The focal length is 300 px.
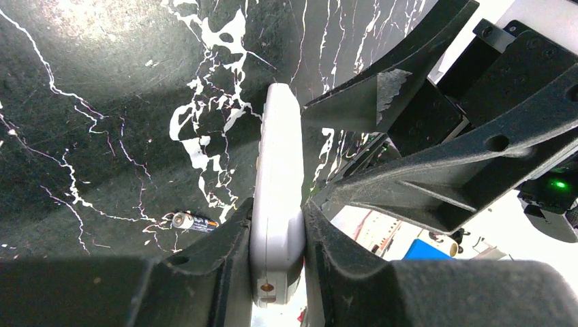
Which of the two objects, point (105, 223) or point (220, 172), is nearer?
point (105, 223)

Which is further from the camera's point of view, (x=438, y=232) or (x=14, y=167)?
(x=438, y=232)

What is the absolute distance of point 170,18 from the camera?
0.122 meters

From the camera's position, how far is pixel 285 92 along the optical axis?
17.4 cm

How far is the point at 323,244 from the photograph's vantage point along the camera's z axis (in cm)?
8.5

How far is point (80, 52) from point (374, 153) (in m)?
0.438

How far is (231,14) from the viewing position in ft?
0.473

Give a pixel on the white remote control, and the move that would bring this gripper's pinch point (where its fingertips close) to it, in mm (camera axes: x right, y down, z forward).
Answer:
(278, 171), offset (0, -16, -24)

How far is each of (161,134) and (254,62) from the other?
0.068 m

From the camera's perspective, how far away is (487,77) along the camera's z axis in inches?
6.42

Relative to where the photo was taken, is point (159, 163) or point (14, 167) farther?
point (159, 163)

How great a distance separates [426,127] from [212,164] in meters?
0.144

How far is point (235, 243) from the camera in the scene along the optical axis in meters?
0.087

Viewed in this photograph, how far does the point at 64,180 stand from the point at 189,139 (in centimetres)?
6.2

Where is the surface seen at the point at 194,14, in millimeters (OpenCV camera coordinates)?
(-39, -67, 130)

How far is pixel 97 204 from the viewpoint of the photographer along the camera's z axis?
0.141 metres

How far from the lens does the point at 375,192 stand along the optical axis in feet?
0.512

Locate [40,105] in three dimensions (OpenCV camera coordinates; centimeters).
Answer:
(-8.6, -2.1, 10.3)
